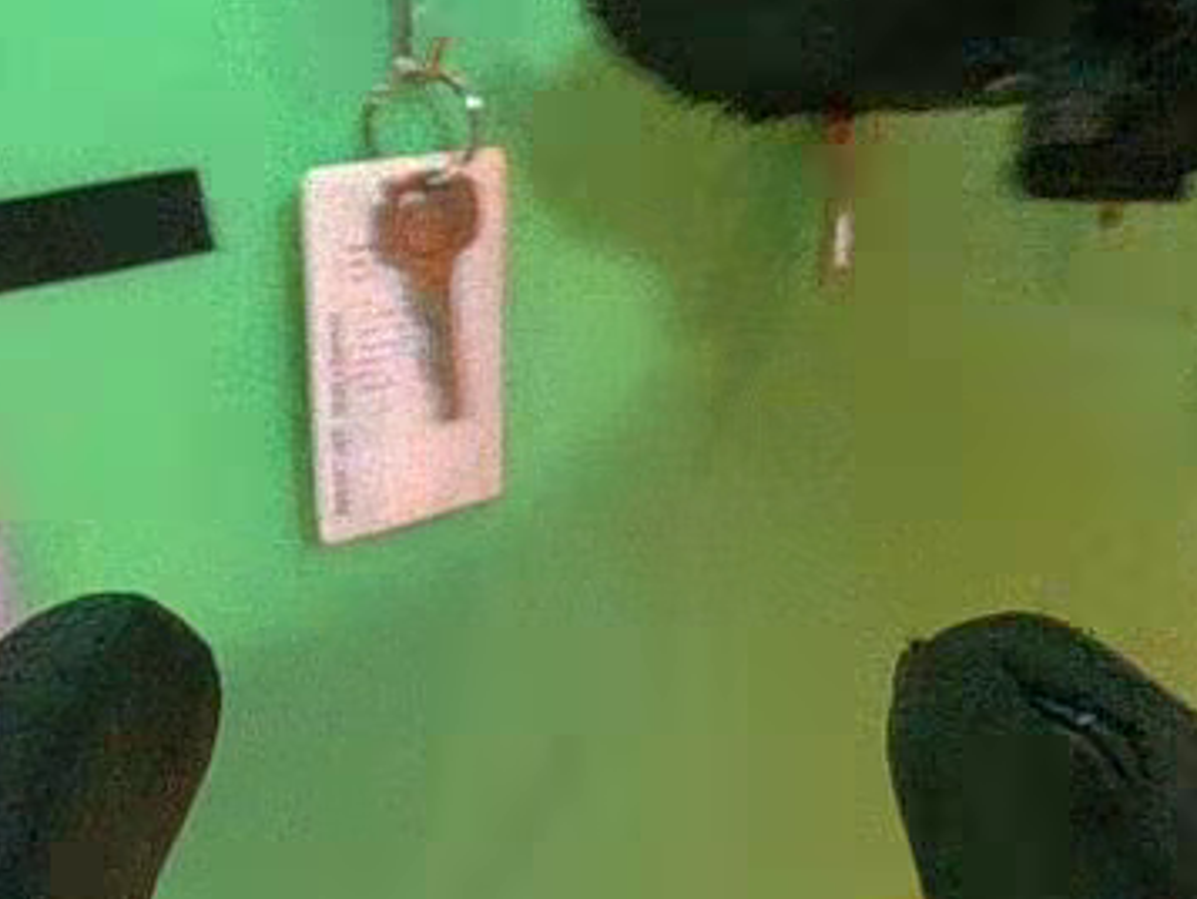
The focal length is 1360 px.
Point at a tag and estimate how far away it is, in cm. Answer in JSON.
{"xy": [400, 464], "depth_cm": 32.0}
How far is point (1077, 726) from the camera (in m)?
0.077
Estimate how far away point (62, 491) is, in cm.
30.1
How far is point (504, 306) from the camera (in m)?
0.311
